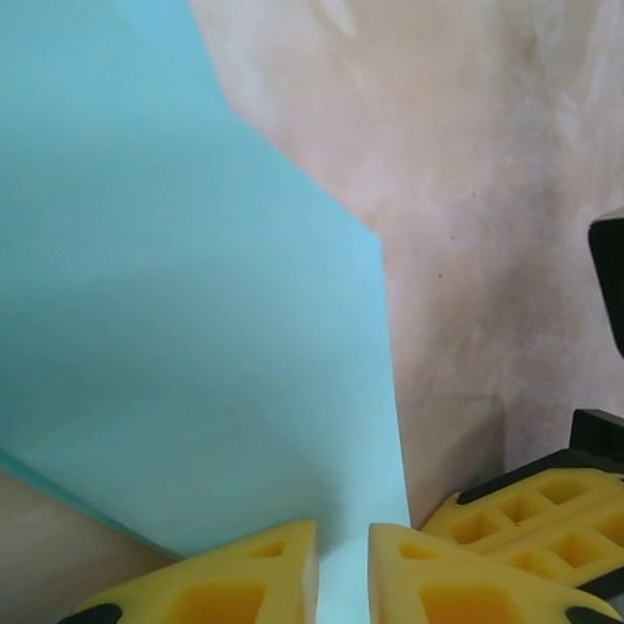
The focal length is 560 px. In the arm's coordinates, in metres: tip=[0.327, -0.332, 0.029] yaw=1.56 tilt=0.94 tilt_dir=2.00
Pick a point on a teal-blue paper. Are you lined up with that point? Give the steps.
Teal-blue paper: at (142, 312)
Spot straight below the gripper: (296, 530)
Gap right in the picture: about -0.028 m
Gap up in the picture: about 0.040 m
Picture right, in the arm's axes = (cos(yaw), sin(yaw)) = (cos(1.56), sin(1.56)) = (0.011, 1.000)
Picture up, in the arm's axes = (-sin(yaw), cos(yaw)) = (-1.000, 0.011)
Move = gap right * picture right + gap up * picture up = -0.028 * (0.011, 1.000) + 0.040 * (-1.000, 0.011) = (-0.040, -0.028) m
New position = tip + move = (0.327, -0.332) + (-0.040, -0.028) = (0.287, -0.360) m
Length of the move = sqrt((-0.040)^2 + (-0.028)^2) = 0.049 m
Lined up (within 0.02 m)? 0.049 >= 0.02, so no
